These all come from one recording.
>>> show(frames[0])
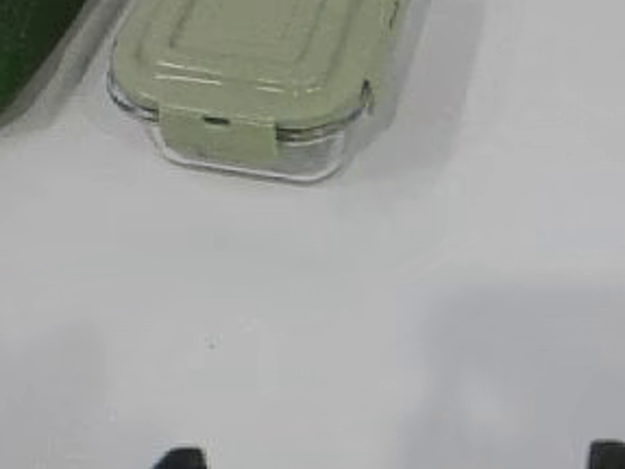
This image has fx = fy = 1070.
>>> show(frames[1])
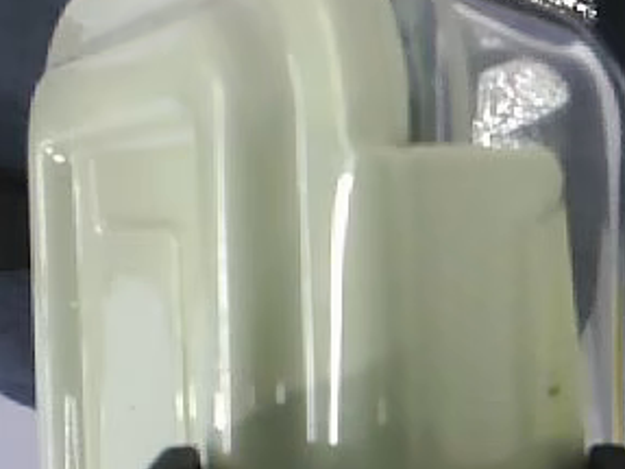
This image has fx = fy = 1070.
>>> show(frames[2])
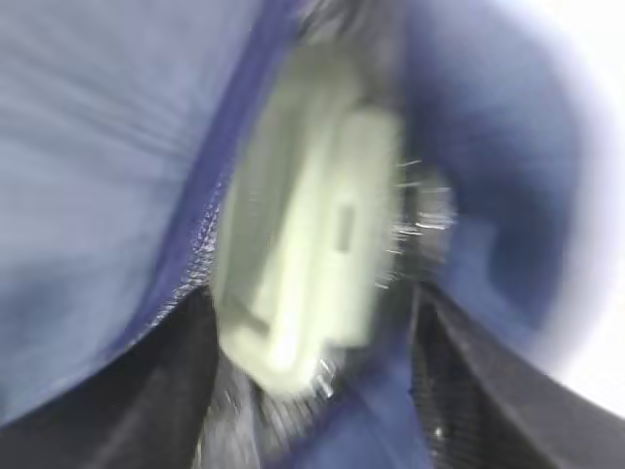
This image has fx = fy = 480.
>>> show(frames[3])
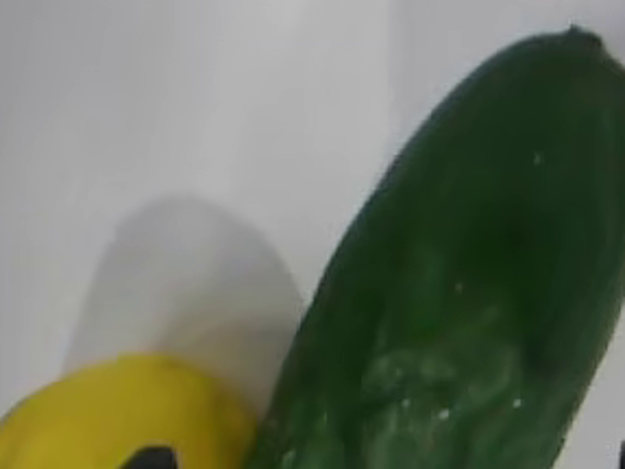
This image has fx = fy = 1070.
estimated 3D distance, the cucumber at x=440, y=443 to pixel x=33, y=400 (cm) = 8.5
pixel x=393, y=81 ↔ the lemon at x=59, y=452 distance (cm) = 8.6
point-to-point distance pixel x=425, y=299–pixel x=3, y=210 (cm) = 11.7
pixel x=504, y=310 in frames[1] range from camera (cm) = 9.7
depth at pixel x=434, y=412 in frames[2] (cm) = 10.0
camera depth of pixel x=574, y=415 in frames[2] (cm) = 6.7
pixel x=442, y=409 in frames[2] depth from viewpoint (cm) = 9.4
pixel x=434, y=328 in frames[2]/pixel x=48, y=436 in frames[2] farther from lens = pixel x=434, y=328 in frames[2]
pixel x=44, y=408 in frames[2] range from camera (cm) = 6.9
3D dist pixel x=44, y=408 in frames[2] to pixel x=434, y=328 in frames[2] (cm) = 6.9
